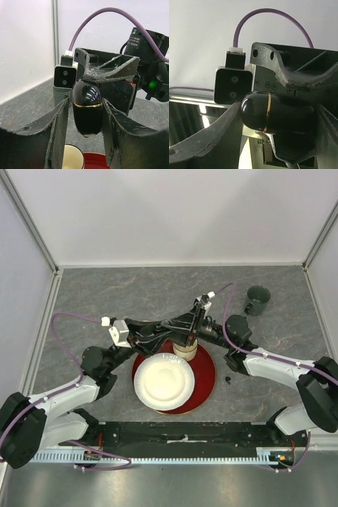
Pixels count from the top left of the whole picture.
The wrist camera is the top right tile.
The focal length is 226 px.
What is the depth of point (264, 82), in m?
0.23
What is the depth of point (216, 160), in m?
0.08
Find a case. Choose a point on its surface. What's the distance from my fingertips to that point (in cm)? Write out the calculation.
Where the fingertips would meet: pixel (279, 107), depth ~ 14.9 cm
Case: pixel (272, 112), depth ~ 12.2 cm
Ahead = object depth - fingertip depth = 12.2 - 14.9 = -2.7 cm
Right of the fingertips ~ -0.4 cm
Down from the fingertips ~ -0.1 cm
Distance = sqrt(ahead**2 + right**2 + down**2) = sqrt((-2.7)**2 + (-0.4)**2 + (-0.1)**2) = 2.7 cm
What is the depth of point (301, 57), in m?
0.20
